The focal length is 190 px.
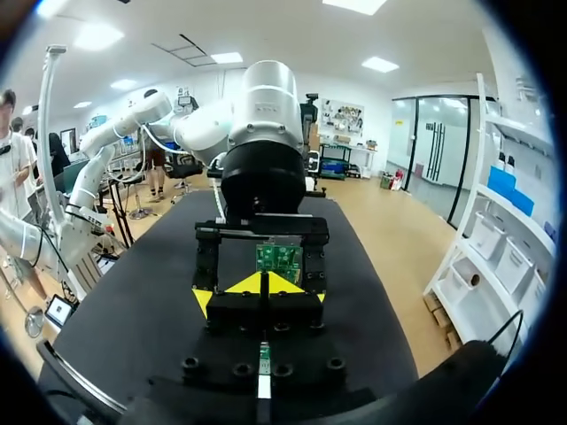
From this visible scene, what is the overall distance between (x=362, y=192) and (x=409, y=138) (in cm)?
198.6

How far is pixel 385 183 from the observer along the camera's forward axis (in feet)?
11.48

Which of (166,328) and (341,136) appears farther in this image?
(341,136)

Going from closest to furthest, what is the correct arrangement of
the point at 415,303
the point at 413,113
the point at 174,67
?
the point at 415,303 < the point at 413,113 < the point at 174,67

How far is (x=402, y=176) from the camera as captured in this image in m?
3.46

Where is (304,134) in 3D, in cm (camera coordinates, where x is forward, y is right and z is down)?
(235.3, 43.3, -96.9)

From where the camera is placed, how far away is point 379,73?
9.652 feet

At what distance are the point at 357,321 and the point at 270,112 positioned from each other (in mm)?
370

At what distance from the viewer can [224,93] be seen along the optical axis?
3.78m

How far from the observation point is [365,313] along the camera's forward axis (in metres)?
0.29

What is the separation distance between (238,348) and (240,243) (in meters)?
0.46

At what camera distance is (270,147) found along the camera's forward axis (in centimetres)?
13.1

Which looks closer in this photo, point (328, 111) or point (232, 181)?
point (232, 181)

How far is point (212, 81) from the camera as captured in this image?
3.65 m

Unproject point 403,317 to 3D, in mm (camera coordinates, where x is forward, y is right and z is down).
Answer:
(902, 933, 789)

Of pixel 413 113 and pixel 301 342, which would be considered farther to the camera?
pixel 413 113

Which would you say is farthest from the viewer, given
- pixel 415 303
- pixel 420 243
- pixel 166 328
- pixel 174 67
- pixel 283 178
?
pixel 174 67

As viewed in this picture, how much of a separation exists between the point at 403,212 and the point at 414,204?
0.63 meters

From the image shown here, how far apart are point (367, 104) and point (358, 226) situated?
130.66 inches

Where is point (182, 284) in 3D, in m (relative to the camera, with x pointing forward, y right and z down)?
(0.347, -0.195, 0.170)

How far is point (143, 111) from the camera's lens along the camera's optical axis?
44.8cm

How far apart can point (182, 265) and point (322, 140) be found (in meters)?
4.18

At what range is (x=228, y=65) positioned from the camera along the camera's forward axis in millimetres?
3425
